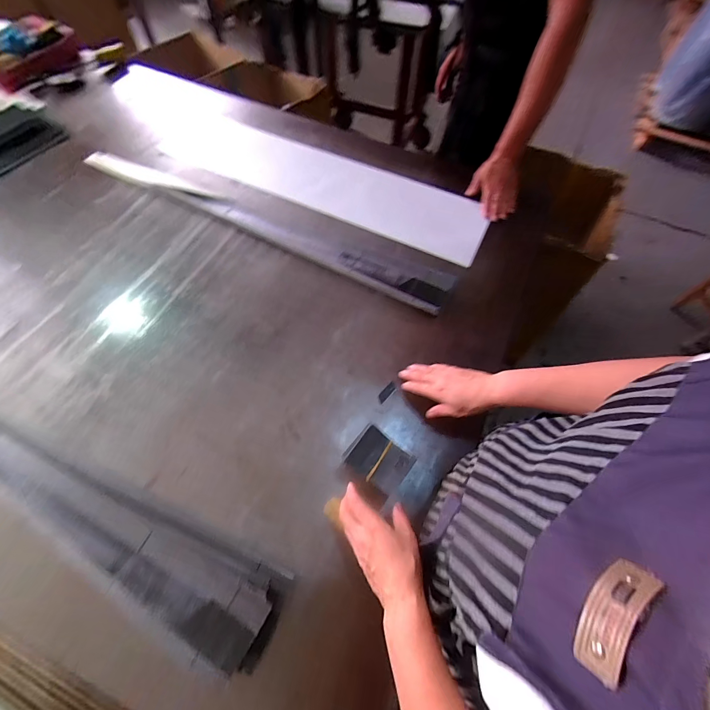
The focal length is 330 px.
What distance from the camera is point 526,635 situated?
18.3 cm

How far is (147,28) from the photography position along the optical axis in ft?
5.503

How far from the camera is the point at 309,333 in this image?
0.660 metres

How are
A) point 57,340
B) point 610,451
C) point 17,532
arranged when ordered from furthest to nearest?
point 57,340, point 17,532, point 610,451

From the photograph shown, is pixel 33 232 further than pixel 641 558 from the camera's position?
Yes

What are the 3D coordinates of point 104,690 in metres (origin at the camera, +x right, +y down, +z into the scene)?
(-0.317, 0.425, 0.418)

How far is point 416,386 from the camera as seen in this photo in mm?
550

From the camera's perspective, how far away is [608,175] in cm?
112.2

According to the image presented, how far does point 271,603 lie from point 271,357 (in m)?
0.387

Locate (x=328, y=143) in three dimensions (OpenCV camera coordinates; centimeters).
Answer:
(-8.0, -62.6, 97.6)

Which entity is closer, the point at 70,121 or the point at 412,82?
the point at 70,121

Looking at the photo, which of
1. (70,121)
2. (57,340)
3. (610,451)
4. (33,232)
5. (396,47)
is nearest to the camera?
(610,451)

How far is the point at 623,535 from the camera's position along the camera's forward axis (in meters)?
0.186

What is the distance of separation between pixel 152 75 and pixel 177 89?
91mm

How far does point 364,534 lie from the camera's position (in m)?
0.405

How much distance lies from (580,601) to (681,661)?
40 millimetres

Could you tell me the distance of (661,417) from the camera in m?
0.229

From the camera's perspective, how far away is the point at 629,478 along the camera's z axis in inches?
8.20

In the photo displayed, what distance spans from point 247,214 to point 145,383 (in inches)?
16.32

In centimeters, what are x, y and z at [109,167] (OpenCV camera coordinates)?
(-60.2, -45.9, 81.0)

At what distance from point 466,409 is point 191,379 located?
48.0 cm

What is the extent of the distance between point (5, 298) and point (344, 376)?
0.691m

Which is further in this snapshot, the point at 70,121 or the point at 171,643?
the point at 70,121
